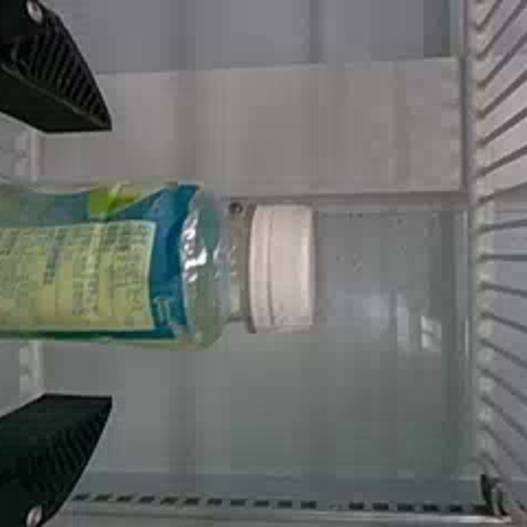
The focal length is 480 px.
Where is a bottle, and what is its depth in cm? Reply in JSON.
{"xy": [128, 264], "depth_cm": 13.2}
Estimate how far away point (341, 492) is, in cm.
29.1
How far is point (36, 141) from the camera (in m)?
0.311
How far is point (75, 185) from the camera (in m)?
0.153
